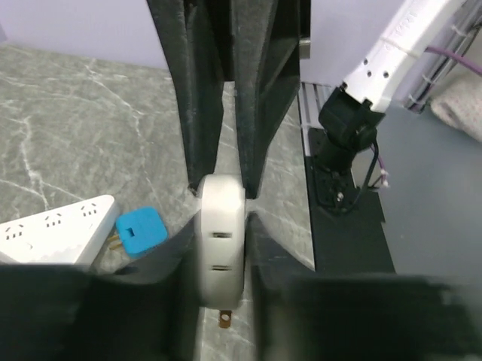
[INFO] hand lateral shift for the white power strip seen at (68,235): 198 mm left
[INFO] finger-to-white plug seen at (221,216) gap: 43 mm
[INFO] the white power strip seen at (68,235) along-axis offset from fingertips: 88 mm
